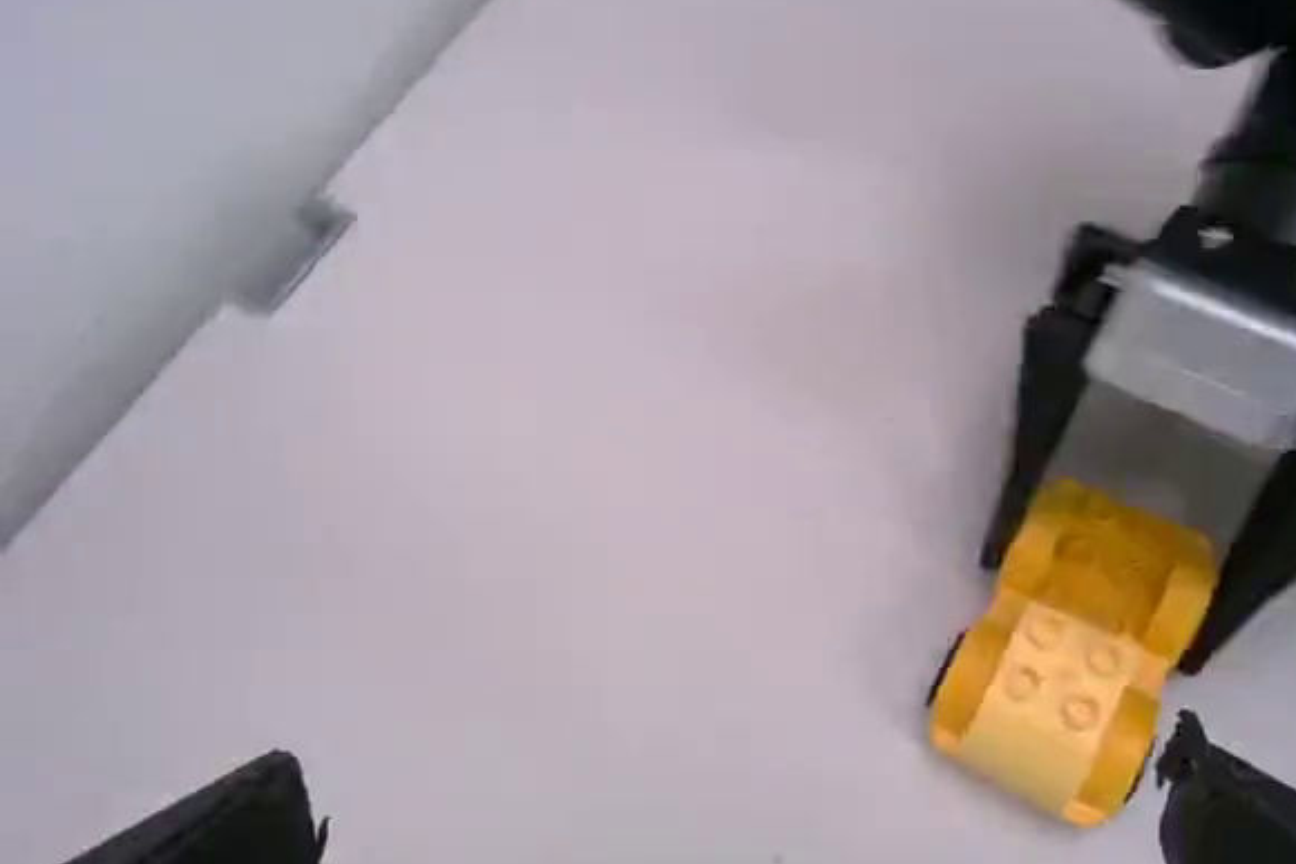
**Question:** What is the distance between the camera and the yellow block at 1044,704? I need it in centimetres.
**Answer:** 23.4

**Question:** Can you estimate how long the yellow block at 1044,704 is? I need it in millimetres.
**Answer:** 92

